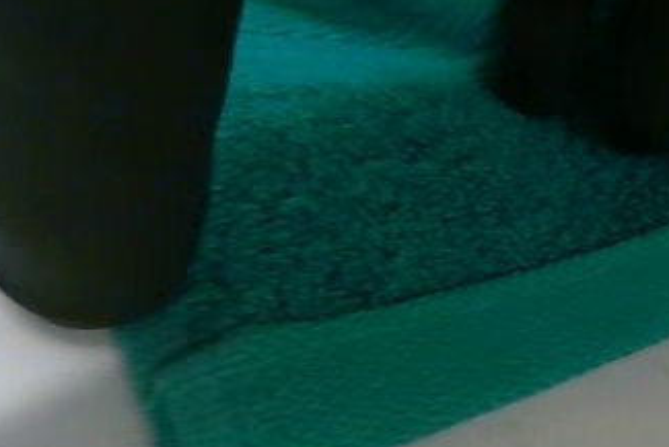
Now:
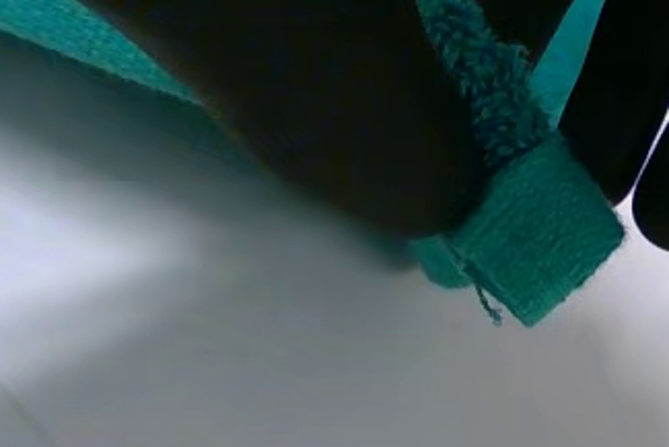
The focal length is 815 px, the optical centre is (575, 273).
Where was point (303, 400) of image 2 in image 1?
out of view
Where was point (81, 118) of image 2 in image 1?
hidden
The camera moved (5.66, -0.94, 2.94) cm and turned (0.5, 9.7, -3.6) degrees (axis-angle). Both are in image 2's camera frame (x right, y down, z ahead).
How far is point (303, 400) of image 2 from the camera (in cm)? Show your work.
Same point in image 1: out of view, so can't triangulate
Estimated depth ≈ 13.7 cm
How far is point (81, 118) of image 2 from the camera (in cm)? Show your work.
Same point in image 1: hidden, so can't triangulate
Estimated depth ≈ 15.2 cm
